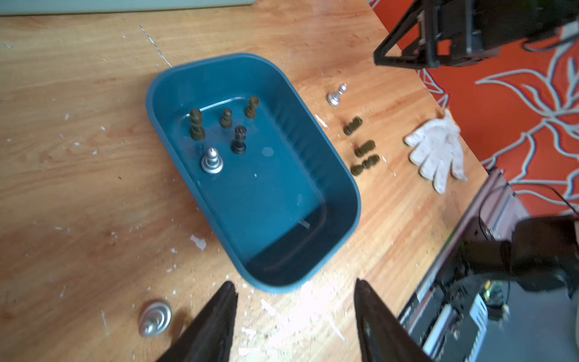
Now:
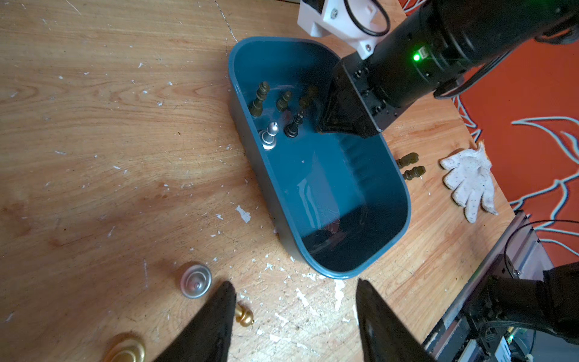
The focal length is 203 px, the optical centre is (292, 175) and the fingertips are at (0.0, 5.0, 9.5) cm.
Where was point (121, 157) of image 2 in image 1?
[61, 216]
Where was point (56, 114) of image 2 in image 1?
out of view
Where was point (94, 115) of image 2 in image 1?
[25, 181]
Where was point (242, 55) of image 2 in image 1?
[163, 89]
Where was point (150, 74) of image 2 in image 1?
[79, 123]
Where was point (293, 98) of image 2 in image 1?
[237, 113]
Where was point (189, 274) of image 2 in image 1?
[148, 314]
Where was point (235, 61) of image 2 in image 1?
[154, 99]
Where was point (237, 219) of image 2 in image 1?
[192, 248]
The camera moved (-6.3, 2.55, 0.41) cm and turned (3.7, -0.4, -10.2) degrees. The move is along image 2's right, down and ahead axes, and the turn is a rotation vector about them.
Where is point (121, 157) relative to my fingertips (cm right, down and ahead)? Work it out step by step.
Match in image 1: (61, 216)
Lens distortion: small
Corrected for the turn = (61, 216) rotated by (-3.7, 0.4, 10.2) degrees = (58, 188)
Parallax in x = 58 - 121 = -63 px
Pixels from centre = 58 - 292 = -234 px
Depth = (focal length × move right - pixels from centre × move ahead) / parallax = (203 × (-6.3) - (-234) × 0.41) / (-63) = (-1278.9 - (-95.94)) / (-63) = -1182.96 / (-63) = 18.8 cm
Right of the camera ≈ -16.0 cm
Down from the camera ≈ -1.6 cm
Offset = (right, down, depth) - fingertips = (-16.0, -1.6, 18.8) - (0.0, 5.0, 9.5) = (-16.0, -6.6, 9.3) cm
Between the fingers? no
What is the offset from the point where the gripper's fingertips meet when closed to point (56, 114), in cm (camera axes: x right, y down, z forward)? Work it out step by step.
Match in image 1: out of view, so can't triangulate
Estimated depth ≈ 17.6 cm
Right of the camera ≈ -20.6 cm
Down from the camera ≈ -4.9 cm
Offset = (right, down, depth) - fingertips = (-20.6, -4.9, 17.6) - (0.0, 5.0, 9.5) = (-20.6, -9.9, 8.1) cm
Between the fingers? no
